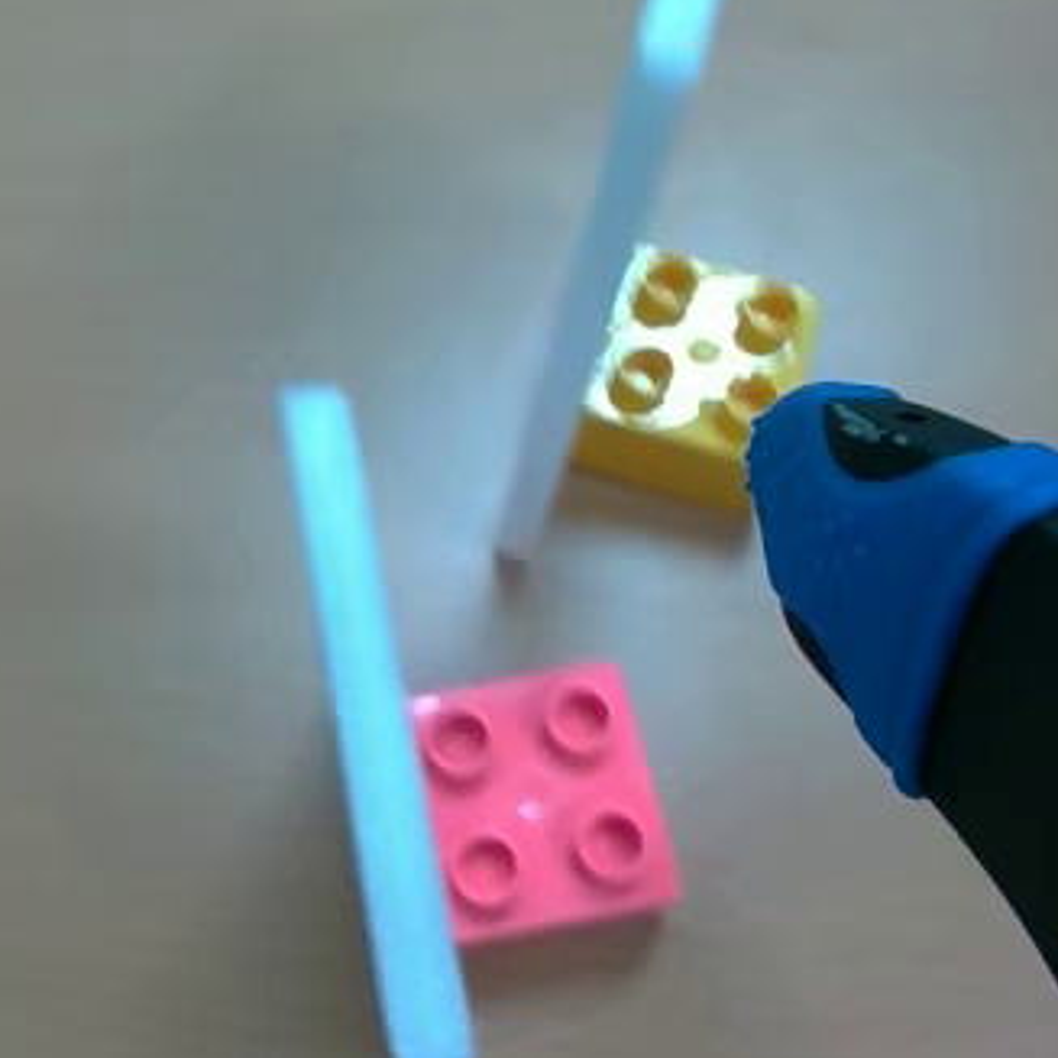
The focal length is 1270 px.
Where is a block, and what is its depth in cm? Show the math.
Location: (548, 826)
Opposite edges: (520, 679), (570, 926)
Apparent size = √((570 − 520)² + (926 − 679)²) = 252 px
Actual size ≈ 3.4 cm
Distance = focal length × actual size ÷ apparent size = 1270 × 3.4 ÷ 252 = 17.1 cm
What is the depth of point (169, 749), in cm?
19.7
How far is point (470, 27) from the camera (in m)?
0.26
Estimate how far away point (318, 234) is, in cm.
23.9
